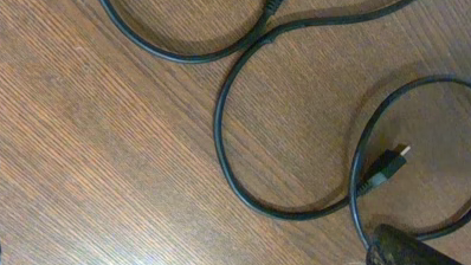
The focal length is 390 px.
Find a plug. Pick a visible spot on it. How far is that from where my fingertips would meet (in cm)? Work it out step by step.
Where the fingertips would meet: pixel (187, 242), depth ~ 9.5 cm
Plug: pixel (384, 168), depth ~ 29.7 cm
Forward = object depth - fingertip depth = 29.7 - 9.5 = 20.2 cm
Right of the fingertips ~ 15.0 cm
Down from the fingertips ~ 1.5 cm
Distance = sqrt(forward**2 + right**2 + down**2) = sqrt(20.2**2 + 15.0**2 + 1.5**2) = 25.2 cm
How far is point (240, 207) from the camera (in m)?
0.281
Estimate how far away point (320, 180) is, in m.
0.294
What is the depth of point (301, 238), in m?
0.298
